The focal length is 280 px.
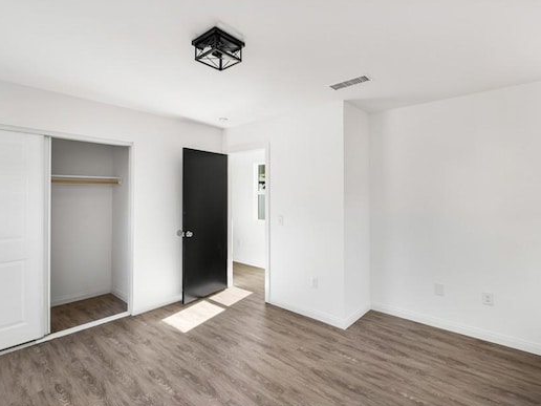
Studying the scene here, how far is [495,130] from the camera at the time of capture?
112 inches

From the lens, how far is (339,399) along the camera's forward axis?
2087 millimetres

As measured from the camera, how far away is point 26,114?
104 inches

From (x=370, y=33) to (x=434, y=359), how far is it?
274 cm

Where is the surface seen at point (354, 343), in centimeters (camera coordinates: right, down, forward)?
(84, 139, 286)

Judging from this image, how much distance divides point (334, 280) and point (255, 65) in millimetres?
2374

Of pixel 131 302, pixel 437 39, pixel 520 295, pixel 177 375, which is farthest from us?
pixel 131 302

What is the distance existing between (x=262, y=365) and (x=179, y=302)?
72.0 inches

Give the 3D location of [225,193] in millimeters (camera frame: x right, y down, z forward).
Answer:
(-688, -151, 4339)

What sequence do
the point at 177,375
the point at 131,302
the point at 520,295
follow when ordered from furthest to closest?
1. the point at 131,302
2. the point at 520,295
3. the point at 177,375

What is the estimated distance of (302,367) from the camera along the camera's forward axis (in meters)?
2.45

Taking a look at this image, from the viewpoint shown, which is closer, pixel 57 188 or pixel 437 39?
pixel 437 39

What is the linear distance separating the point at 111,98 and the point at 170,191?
51.7 inches

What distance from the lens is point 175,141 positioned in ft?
12.5

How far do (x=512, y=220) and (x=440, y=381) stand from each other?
65.1 inches

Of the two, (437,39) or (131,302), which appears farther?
(131,302)

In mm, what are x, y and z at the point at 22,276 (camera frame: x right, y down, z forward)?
(-2407, 708, 2710)

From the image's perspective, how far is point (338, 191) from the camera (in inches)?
126

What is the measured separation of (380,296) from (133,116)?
3792mm

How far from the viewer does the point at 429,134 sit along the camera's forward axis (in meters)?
3.24

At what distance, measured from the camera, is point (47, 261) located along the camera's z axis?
2880 millimetres

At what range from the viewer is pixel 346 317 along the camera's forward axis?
10.5 ft

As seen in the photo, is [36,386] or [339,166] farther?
[339,166]
